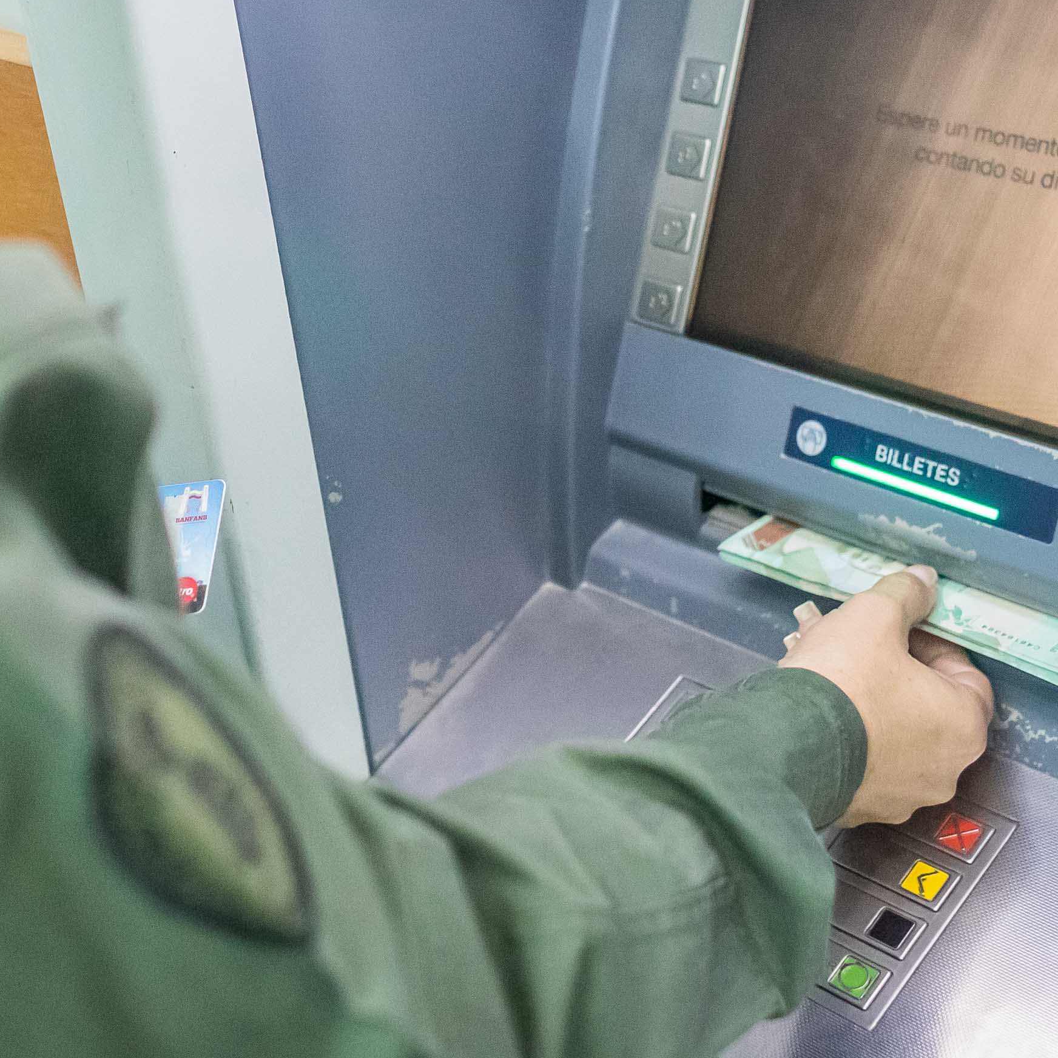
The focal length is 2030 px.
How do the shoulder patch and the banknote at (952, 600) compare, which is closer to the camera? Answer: The shoulder patch
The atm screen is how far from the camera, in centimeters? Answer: 82.1 cm
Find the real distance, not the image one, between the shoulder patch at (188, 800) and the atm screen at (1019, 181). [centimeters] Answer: 53.9 cm
